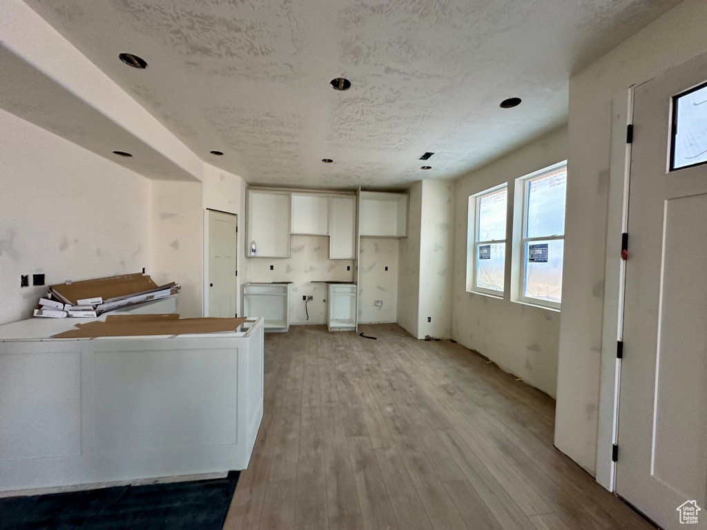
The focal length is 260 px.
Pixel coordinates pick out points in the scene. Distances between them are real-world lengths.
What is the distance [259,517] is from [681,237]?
8.34 ft

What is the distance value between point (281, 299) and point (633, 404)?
180 inches

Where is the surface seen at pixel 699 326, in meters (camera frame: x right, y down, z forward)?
(1.60, 0.28, 1.21)

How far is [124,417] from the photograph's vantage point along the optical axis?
1.56 metres

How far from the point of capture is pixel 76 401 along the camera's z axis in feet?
4.99

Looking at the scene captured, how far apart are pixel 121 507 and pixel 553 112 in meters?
4.03

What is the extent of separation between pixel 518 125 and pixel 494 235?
1.46 meters

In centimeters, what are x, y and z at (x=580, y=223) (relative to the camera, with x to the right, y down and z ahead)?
(150, -28, 175)

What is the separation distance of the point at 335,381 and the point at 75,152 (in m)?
3.27

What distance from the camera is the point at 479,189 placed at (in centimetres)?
372

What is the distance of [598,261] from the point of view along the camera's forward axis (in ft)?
5.35

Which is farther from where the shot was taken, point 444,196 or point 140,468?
point 444,196

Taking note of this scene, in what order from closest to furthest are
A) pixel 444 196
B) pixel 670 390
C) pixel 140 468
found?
1. pixel 670 390
2. pixel 140 468
3. pixel 444 196

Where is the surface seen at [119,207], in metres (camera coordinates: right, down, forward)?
(-2.56, -0.63, 2.87)

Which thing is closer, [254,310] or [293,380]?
[293,380]

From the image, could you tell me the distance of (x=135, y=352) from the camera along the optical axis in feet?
5.09

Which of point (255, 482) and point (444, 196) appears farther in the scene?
point (444, 196)

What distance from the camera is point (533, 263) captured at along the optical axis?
292 centimetres

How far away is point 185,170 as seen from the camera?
304 centimetres

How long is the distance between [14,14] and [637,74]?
3.21 metres

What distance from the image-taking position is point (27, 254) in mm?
1974

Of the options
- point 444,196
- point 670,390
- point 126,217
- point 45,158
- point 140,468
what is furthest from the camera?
point 444,196

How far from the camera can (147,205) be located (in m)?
3.35
